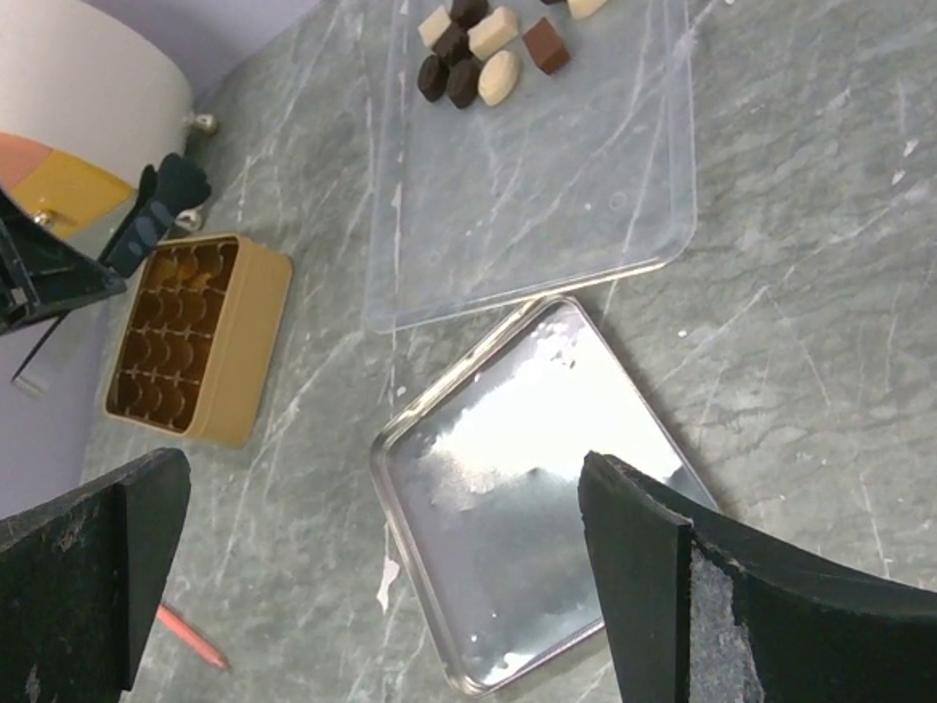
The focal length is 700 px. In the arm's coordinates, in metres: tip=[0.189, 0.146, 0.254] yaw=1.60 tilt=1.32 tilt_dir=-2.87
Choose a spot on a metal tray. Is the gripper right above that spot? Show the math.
Metal tray: at (478, 456)
Spot straight below the gripper: (763, 557)
Offset right in the picture ~ -0.157 m
Offset up in the picture ~ 0.075 m
Picture right, in the arm's axes = (cos(yaw), sin(yaw)) = (cos(1.60), sin(1.60)) = (-0.029, 1.000)
Picture up, in the arm's axes = (-sin(yaw), cos(yaw)) = (-1.000, -0.029)
Move = offset right * picture right + offset up * picture up = -0.157 * (-0.029, 1.000) + 0.075 * (-1.000, -0.029) = (-0.070, -0.159) m
New position = tip + move = (0.189, 0.146) + (-0.070, -0.159) = (0.119, -0.013) m
Distance to move = sqrt((-0.070)**2 + (-0.159)**2) = 0.174 m
Lined up (within 0.02 m)? 0.174 >= 0.02, so no
